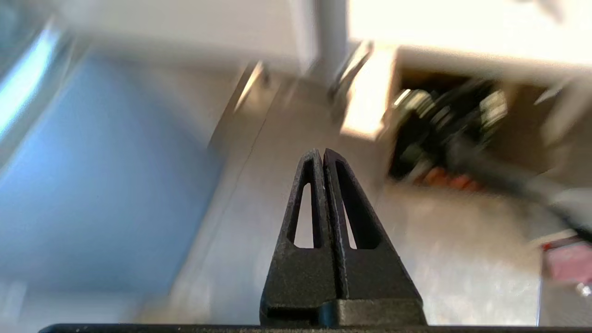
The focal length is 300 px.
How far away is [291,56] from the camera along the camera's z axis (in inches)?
17.18

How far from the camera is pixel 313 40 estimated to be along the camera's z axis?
413 millimetres

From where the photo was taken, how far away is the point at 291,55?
43.4 cm
